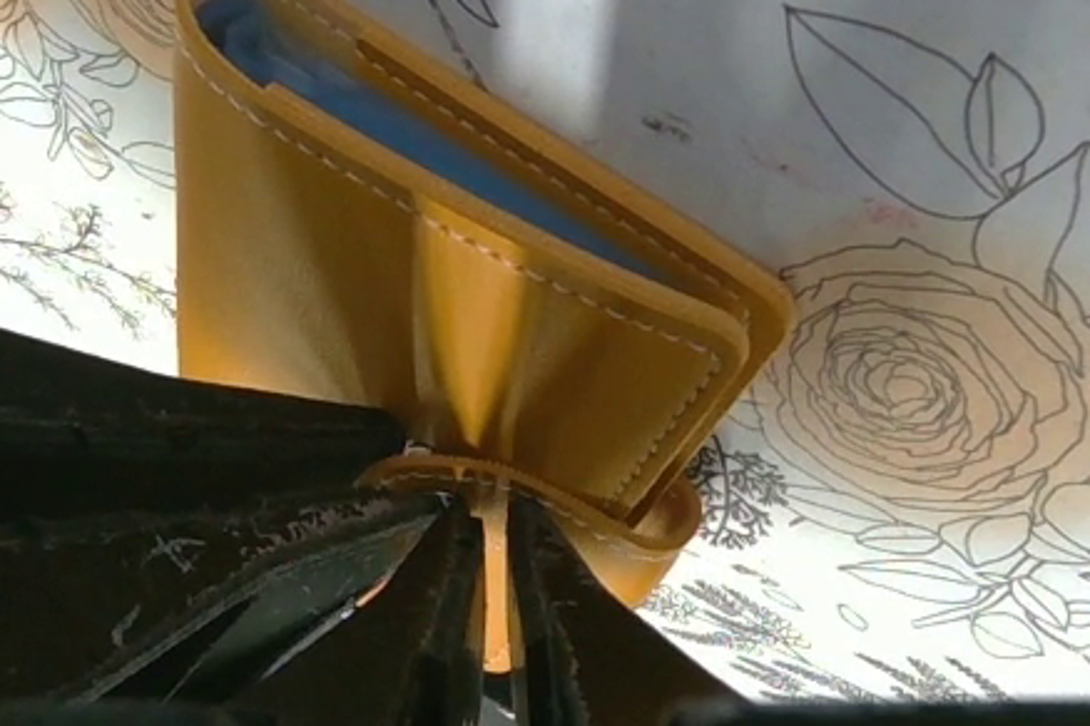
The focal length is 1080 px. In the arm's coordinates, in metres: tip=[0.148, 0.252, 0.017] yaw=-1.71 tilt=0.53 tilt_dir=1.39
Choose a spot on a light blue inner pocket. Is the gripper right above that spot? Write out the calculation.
Light blue inner pocket: pixel (270, 55)
Spot straight below the gripper: (497, 522)
Gap right in the picture ~ -0.034 m
Gap up in the picture ~ 0.058 m
Picture right, in the arm's axes = (cos(yaw), sin(yaw)) = (cos(-1.71), sin(-1.71)) = (-0.139, -0.990)
Picture up, in the arm's axes = (-sin(yaw), cos(yaw)) = (0.990, -0.139)
Move = gap right * picture right + gap up * picture up = -0.034 * (-0.139, -0.990) + 0.058 * (0.990, -0.139) = (0.062, 0.026) m
New position = tip + move = (0.148, 0.252) + (0.062, 0.026) = (0.210, 0.278) m
Length of the move = sqrt(0.062**2 + 0.026**2) = 0.067 m
Lined up (within 0.02 m)? 0.067 >= 0.02, so no
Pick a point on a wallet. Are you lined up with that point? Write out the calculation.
Wallet: pixel (436, 277)
Spot straight below the gripper: (497, 522)
Gap right in the picture ~ -0.007 m
Gap up in the picture ~ 0.042 m
Picture right, in the arm's axes = (cos(yaw), sin(yaw)) = (cos(-1.71), sin(-1.71)) = (-0.139, -0.990)
Picture up, in the arm's axes = (-sin(yaw), cos(yaw)) = (0.990, -0.139)
Move = gap right * picture right + gap up * picture up = -0.007 * (-0.139, -0.990) + 0.042 * (0.990, -0.139) = (0.043, 0.001) m
New position = tip + move = (0.148, 0.252) + (0.043, 0.001) = (0.191, 0.253) m
Length of the move = sqrt(0.043**2 + 0.001**2) = 0.043 m
Lined up (within 0.02 m)? 0.043 >= 0.02, so no
